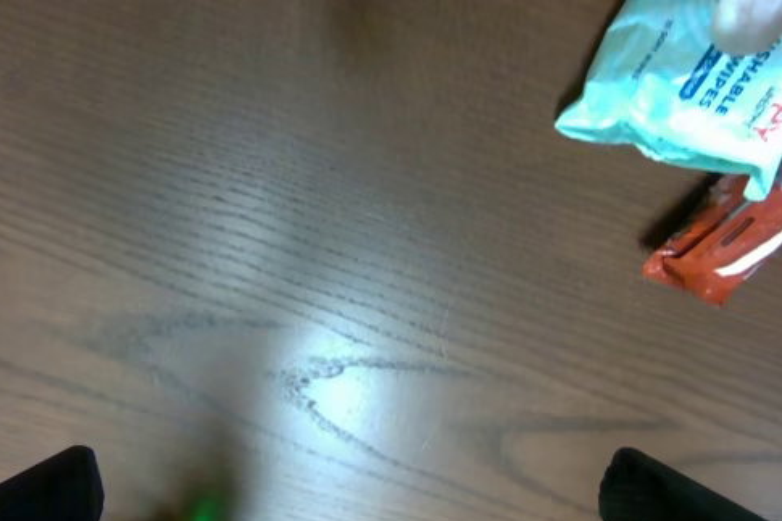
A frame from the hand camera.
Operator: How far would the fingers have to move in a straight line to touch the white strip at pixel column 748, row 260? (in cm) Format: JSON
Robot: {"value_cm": 21.7}
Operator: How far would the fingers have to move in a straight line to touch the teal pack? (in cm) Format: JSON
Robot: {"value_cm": 18.5}
